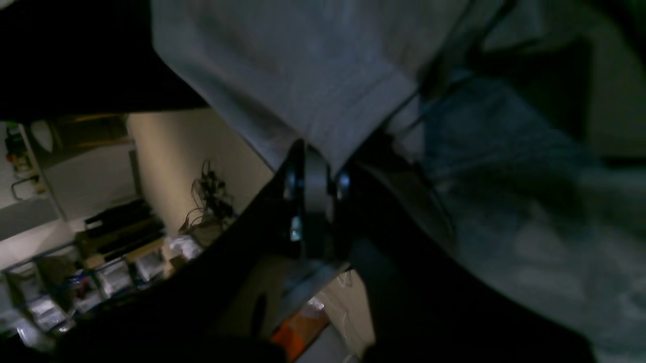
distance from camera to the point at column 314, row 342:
1.83 metres
